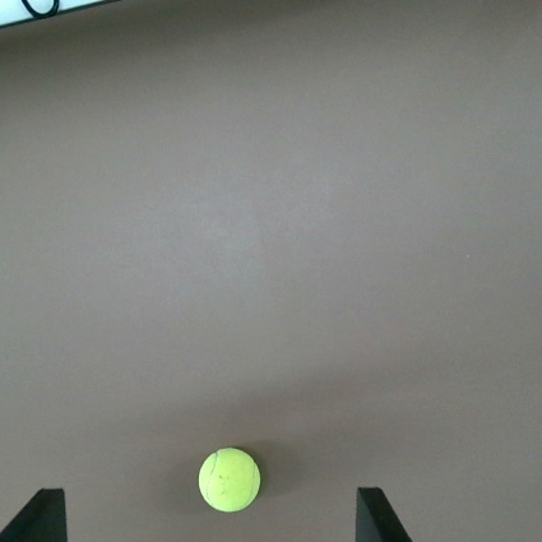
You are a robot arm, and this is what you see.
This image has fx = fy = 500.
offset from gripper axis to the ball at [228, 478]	left 0.006 meters, down 0.139 meters
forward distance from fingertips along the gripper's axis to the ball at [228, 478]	0.332 meters
